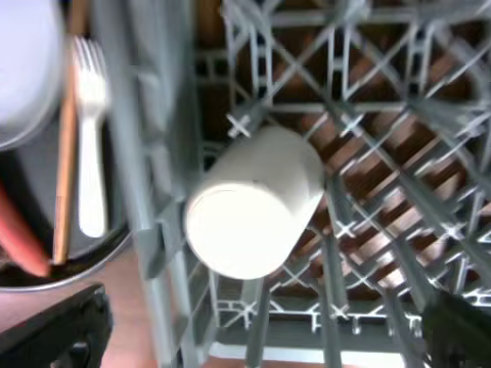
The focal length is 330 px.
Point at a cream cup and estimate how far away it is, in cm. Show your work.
Location: (250, 205)
Edge pixels: (207, 172), (302, 231)
Apparent span = sqrt((302 - 207)^2 + (231 - 172)^2) = 112 px
Actual span ≈ 5.8 cm
Depth = focal length * actual span / apparent span = 330 * 5.8 / 112 = 17.1 cm
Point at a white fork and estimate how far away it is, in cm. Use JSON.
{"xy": [91, 144], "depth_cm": 25.8}
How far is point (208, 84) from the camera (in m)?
0.232
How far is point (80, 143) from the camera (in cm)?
26.2
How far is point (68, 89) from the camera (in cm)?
24.8
